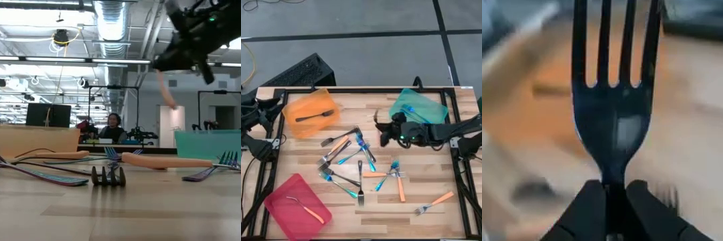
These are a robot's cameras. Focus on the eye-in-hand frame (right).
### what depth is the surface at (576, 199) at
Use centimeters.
~8.7 centimeters

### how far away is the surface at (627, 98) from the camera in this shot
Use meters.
~0.102 meters

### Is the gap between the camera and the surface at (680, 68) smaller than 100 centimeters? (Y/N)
Y

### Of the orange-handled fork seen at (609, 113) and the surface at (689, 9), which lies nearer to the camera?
The orange-handled fork seen at (609, 113)

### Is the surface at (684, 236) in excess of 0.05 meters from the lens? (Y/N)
Y

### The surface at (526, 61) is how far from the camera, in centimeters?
~62.8 centimeters

